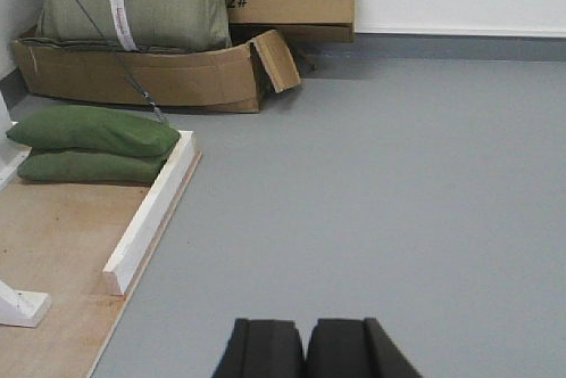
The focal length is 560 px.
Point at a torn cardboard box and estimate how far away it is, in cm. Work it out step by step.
Position in the image: (148, 75)
Endpoints: (22, 72), (297, 71)
Size in the image = √((297 - 22)² + (72 - 71)²) = 275 px
True size ≈ 104.5 cm
Depth = focal length · true size / size in the image = 560 · 104.5 / 275 = 212.8 cm
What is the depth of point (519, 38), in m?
2.372
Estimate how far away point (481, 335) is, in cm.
125.3
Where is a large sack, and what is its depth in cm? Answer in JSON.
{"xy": [136, 2], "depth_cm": 187.5}
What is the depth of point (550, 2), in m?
2.279
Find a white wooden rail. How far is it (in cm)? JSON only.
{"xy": [152, 212], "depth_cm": 151.8}
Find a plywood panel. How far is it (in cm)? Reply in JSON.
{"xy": [10, 354], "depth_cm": 122.1}
